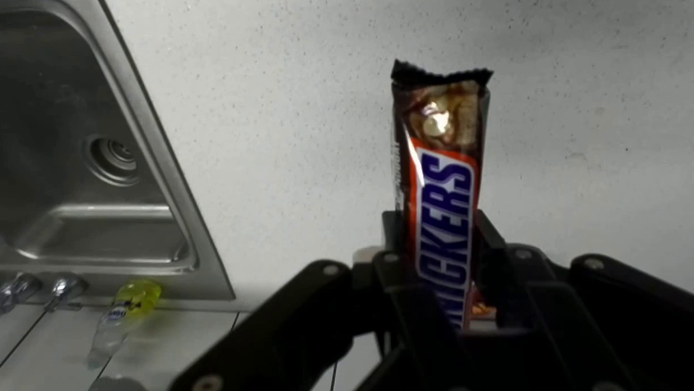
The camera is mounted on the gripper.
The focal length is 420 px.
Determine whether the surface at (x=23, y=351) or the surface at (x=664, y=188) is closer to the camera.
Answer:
The surface at (x=664, y=188)
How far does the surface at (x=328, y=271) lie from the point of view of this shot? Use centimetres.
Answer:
12.1 cm
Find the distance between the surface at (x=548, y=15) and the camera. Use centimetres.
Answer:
40.6 cm
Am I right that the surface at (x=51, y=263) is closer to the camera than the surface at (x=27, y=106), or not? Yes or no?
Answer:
No
